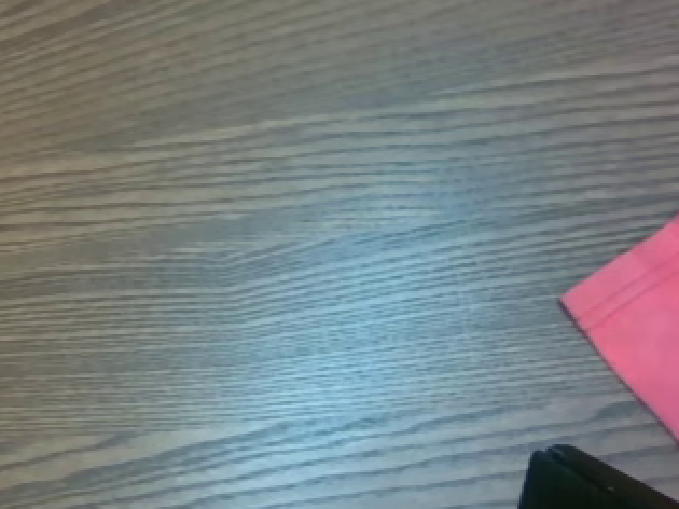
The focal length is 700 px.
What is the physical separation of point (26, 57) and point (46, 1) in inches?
1.67

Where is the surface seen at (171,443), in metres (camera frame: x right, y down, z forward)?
(-0.085, 0.095, 0.347)

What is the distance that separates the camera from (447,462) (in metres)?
0.34

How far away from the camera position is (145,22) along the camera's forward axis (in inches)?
16.37

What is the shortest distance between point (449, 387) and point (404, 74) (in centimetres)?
16.7

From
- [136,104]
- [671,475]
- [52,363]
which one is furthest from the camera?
[136,104]

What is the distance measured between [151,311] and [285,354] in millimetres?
76

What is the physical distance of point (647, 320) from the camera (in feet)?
1.13

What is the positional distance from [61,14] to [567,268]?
333 millimetres

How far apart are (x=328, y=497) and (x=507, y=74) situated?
23.2cm

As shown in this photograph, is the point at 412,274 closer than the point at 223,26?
Yes

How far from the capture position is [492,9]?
0.40 m

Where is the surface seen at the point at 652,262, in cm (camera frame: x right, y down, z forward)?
(13.8, 0.3, 35.0)

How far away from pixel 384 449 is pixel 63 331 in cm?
17.9

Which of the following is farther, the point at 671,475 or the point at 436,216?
the point at 436,216

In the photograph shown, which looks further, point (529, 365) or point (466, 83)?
point (466, 83)

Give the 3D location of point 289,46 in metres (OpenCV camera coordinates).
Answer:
(-0.029, -0.120, 0.402)

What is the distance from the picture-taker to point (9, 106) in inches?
16.06

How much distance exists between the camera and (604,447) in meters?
0.33

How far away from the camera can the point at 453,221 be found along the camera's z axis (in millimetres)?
366

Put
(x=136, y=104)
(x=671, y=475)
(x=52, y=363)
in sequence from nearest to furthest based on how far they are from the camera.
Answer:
(x=671, y=475) → (x=52, y=363) → (x=136, y=104)

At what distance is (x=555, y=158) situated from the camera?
371 millimetres

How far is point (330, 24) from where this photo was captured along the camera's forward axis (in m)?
0.40
